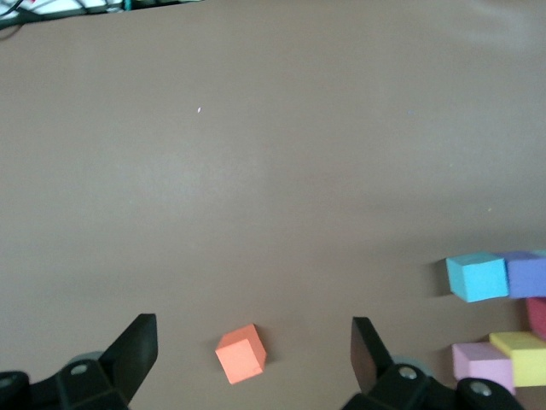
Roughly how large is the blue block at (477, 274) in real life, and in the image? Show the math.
Actual size: about 7.4 cm
Edge pixels: (474, 254), (481, 300)
Apparent size = sqrt((481 - 474)^2 + (300 - 254)^2) = 47 px
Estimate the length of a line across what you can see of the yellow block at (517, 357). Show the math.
Actual size: about 8.4 cm
Edge pixels: (517, 332), (517, 386)
Apparent size = 386 - 332 = 54 px
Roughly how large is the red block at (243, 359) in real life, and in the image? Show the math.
Actual size: about 8.1 cm
Edge pixels: (232, 331), (251, 377)
Apparent size = sqrt((251 - 232)^2 + (377 - 331)^2) = 50 px
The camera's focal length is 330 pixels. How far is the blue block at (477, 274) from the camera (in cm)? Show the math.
Depth = focal length * actual size / apparent size = 330 * 7.4 / 47 = 52.0 cm
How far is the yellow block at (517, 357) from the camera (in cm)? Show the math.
Depth = focal length * actual size / apparent size = 330 * 8.4 / 54 = 51.3 cm
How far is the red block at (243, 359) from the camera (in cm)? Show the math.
Depth = focal length * actual size / apparent size = 330 * 8.1 / 50 = 53.5 cm
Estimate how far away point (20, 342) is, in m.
0.631
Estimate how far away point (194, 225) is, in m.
0.589
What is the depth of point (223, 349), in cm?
54.1
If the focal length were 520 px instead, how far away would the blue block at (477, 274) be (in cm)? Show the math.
Depth = focal length * actual size / apparent size = 520 * 7.4 / 47 = 81.9 cm
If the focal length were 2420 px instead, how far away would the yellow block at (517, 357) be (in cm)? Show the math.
Depth = focal length * actual size / apparent size = 2420 * 8.4 / 54 = 376.4 cm
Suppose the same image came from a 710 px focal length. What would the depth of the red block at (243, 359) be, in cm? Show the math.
Depth = focal length * actual size / apparent size = 710 * 8.1 / 50 = 115.0 cm
